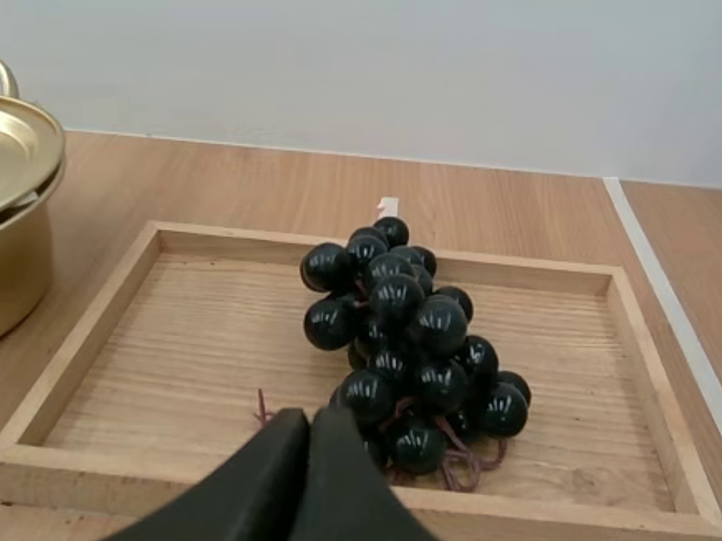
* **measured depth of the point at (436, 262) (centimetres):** 33.5
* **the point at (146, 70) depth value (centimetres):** 46.5
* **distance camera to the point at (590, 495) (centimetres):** 24.6
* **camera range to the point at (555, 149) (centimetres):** 46.9
